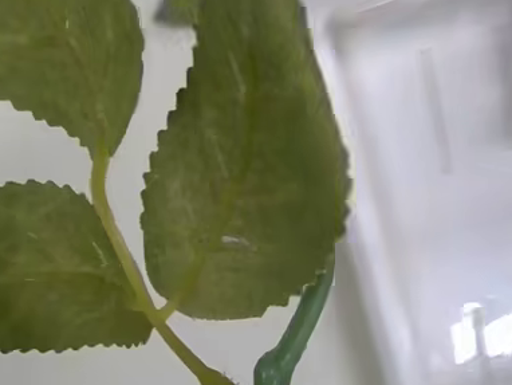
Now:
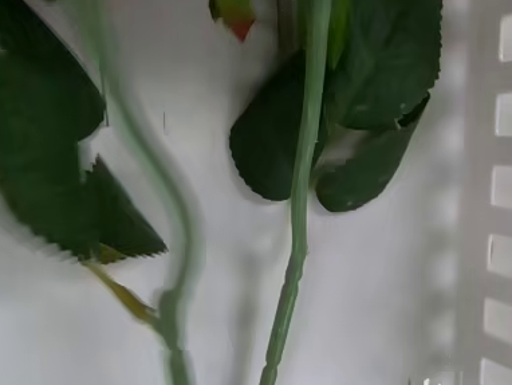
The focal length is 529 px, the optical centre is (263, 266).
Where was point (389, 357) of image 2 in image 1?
out of view
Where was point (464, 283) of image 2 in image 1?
out of view
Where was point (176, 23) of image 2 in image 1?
out of view
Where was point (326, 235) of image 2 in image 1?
out of view
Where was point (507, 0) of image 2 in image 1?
out of view
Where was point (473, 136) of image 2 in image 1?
out of view
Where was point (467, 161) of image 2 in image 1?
out of view
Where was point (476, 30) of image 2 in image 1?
out of view
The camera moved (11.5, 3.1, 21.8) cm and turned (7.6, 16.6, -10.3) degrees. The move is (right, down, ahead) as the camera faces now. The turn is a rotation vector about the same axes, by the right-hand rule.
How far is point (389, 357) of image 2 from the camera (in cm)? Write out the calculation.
Same point in image 1: out of view, so can't triangulate
Estimated depth ≈ 20.7 cm
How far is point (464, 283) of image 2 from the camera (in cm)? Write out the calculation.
Same point in image 1: out of view, so can't triangulate
Estimated depth ≈ 20.6 cm
